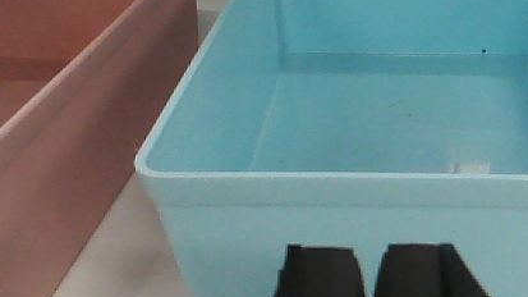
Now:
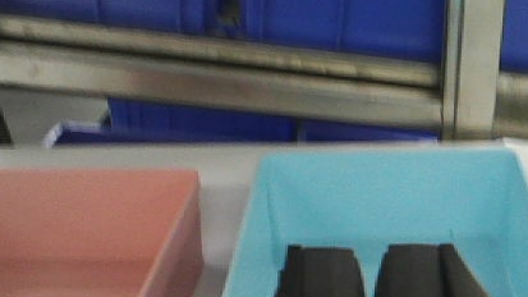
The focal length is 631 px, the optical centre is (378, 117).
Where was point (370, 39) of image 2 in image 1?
out of view
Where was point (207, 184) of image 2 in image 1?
[210, 9]
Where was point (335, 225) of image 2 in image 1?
[351, 36]
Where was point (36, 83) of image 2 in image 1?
out of view
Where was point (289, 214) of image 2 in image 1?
[299, 18]
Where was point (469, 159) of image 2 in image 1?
out of view
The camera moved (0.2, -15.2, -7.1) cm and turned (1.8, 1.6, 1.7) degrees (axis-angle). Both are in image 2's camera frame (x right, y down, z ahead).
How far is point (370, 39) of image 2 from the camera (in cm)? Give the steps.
Match in image 1: out of view, so can't triangulate
Estimated depth ≈ 74.1 cm
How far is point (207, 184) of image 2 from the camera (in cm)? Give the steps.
Match in image 1: (210, 9)
Lens distortion: small
With the camera's turn undone = (210, 9) rotated by (-1.8, -1.6, -1.7) degrees = (189, 34)
Disparity in y = 34 - 184 = -150 px
Pixels from centre = 34 - 117 = -83 px
Depth = (focal length × move down - pixels from centre × move ahead) / disparity = (631 × (-15.2) - (-83) × (-7.1)) / (-150) = (-9591.2 - 589.3) / (-150) = -10180.5 / (-150) = 67.9 cm
